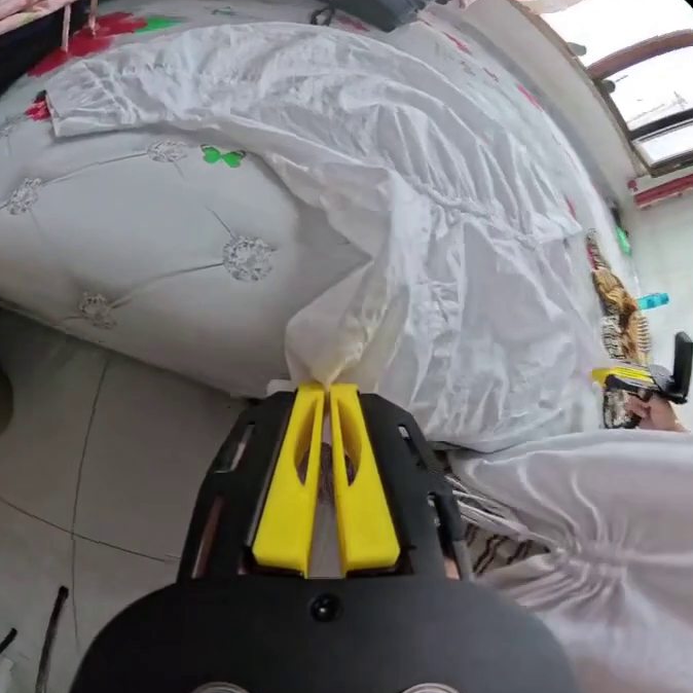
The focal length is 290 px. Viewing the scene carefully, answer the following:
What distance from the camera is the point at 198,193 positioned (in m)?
0.195

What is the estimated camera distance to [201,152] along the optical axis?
8.02 inches

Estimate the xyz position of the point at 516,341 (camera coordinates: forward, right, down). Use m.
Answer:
(0.348, 0.225, -0.011)

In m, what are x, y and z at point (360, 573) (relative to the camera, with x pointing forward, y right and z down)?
(0.054, 0.004, 0.052)

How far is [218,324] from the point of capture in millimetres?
198

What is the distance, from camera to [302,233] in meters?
0.231

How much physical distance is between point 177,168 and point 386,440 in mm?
253

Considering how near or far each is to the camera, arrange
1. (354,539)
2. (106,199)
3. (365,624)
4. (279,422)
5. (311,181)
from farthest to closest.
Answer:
(311,181), (106,199), (279,422), (354,539), (365,624)

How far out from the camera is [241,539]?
0.056 meters

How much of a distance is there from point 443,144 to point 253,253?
367 mm

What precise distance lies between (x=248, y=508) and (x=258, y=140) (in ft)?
0.989

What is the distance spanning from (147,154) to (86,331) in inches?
6.12

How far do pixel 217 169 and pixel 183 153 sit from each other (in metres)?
0.035

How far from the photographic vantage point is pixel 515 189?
42.0 cm

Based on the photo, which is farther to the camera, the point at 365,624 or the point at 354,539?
the point at 354,539

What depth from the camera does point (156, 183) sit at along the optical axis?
0.587ft

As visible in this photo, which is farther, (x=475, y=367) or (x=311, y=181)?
(x=475, y=367)

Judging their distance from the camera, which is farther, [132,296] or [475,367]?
[475,367]

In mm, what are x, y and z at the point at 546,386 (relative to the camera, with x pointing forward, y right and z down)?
(384, 310, 52)

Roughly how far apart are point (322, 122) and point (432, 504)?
0.369 m

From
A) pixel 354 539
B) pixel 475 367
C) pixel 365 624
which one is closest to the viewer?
pixel 365 624

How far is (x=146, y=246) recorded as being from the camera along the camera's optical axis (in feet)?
0.565

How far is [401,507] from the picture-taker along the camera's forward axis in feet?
0.220
